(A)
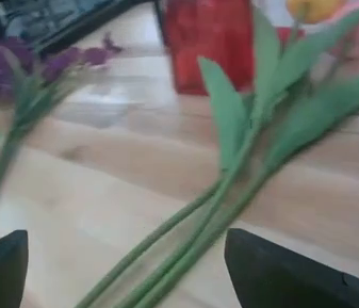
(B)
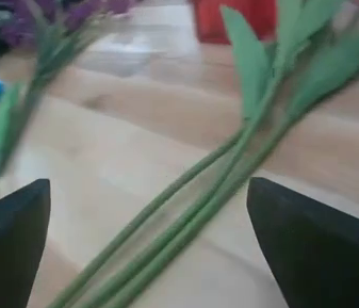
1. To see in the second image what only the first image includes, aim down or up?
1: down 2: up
2: up
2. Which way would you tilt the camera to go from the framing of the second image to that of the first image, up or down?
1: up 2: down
1: up
